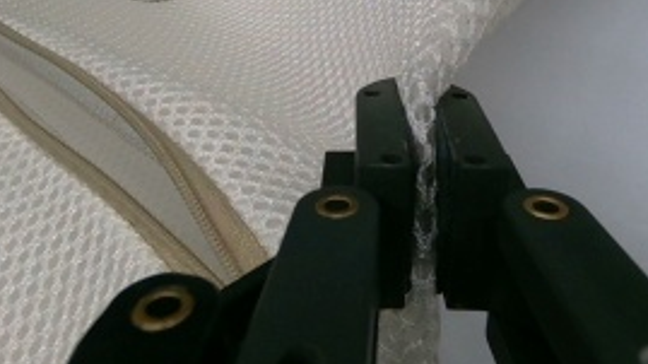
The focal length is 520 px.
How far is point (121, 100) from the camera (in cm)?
14.4
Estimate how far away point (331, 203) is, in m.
0.08
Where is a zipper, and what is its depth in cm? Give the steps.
Pixel: (104, 141)
Endpoints: (30, 134), (84, 72)
Span in the image = sqrt((84 - 30)^2 + (134 - 72)^2) = 82 px
Physical span: about 2.4 cm
Distance from the camera = focal length * physical span / span in the image = 520 * 2.4 / 82 = 15.2 cm
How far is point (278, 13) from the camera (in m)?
0.21
